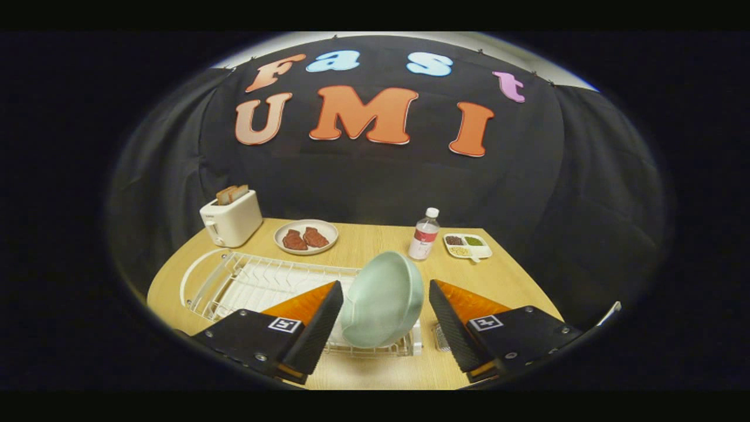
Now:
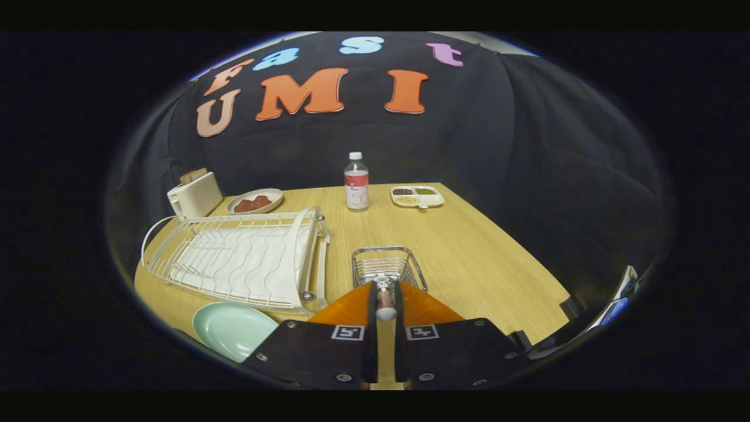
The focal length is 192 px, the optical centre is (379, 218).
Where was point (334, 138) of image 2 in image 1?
[394, 174]
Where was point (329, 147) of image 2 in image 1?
[386, 183]
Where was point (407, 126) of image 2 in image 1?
[465, 169]
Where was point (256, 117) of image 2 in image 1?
[311, 134]
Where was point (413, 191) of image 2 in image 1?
[464, 240]
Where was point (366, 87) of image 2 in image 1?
[433, 119]
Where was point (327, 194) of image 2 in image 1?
[382, 236]
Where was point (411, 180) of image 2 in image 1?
[457, 225]
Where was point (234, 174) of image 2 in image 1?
[275, 193]
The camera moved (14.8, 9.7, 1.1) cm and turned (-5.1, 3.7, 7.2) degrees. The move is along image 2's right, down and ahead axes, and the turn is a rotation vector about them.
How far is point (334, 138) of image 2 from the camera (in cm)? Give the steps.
Match in image 1: (394, 174)
Lens distortion: too large to triangulate
Estimated depth ≈ 63.9 cm
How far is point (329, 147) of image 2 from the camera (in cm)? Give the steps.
Match in image 1: (386, 183)
Lens distortion: too large to triangulate
Estimated depth ≈ 65.5 cm
